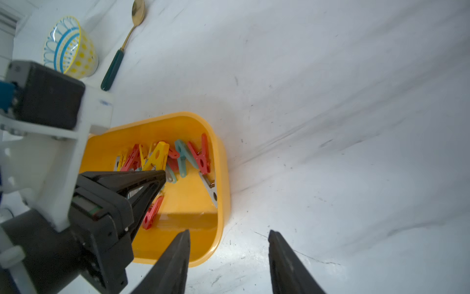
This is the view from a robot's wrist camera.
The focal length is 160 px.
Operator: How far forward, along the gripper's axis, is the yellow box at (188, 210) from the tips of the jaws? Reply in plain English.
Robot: Around 12.4 centimetres forward.
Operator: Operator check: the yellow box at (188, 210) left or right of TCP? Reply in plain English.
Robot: Easy: left.
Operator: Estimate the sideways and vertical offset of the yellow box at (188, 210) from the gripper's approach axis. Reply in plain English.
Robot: It's 6.6 centimetres left and 10.8 centimetres down.
